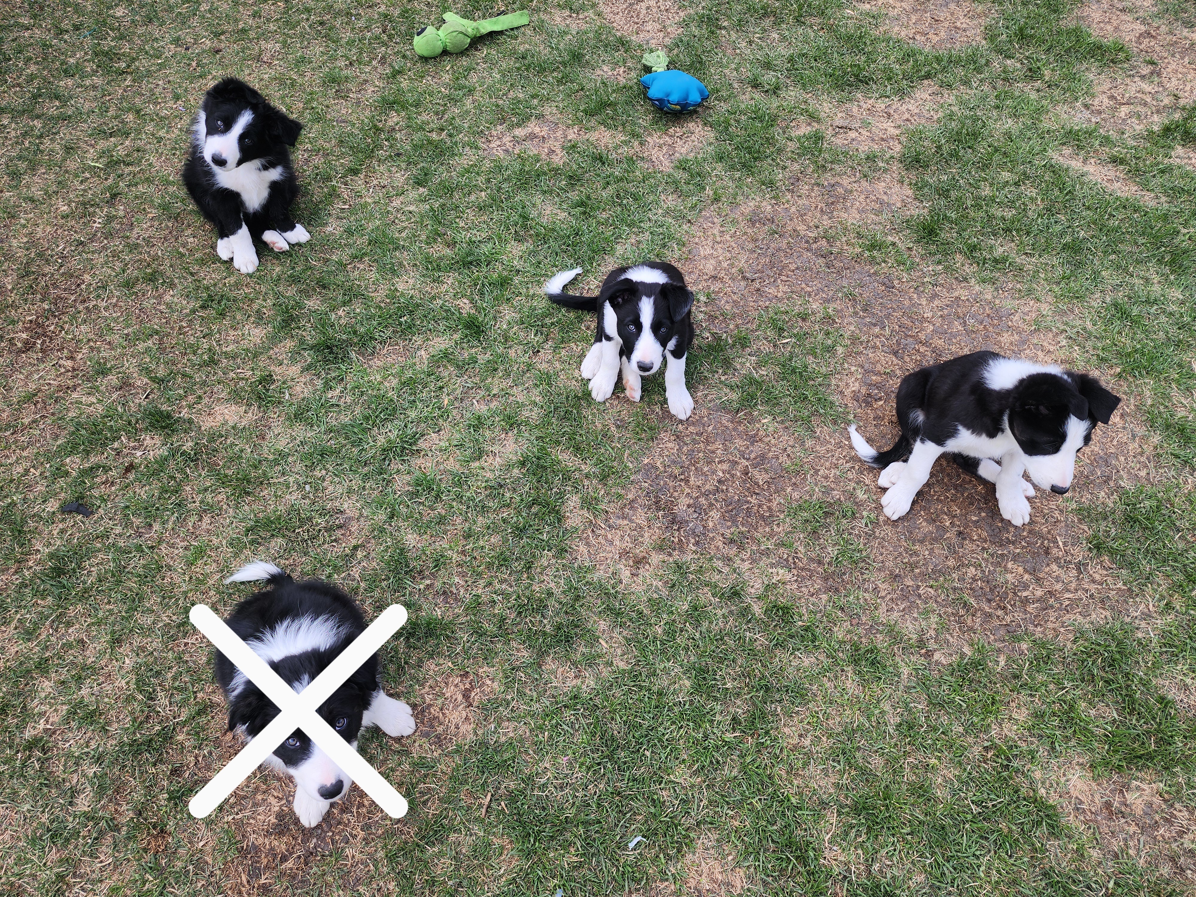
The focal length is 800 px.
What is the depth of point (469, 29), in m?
1.99
